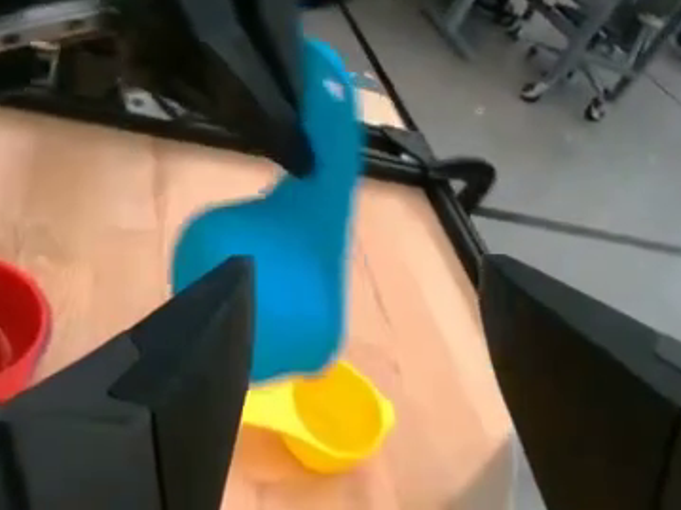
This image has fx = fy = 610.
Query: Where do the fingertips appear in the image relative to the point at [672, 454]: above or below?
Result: Above.
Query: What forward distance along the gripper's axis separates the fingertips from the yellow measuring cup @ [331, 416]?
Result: About 21.4 centimeters.
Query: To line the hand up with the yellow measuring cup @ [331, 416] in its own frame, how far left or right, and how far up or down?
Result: 0.5 centimeters to the right and 22.4 centimeters down.
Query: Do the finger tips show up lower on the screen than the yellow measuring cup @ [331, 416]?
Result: No.
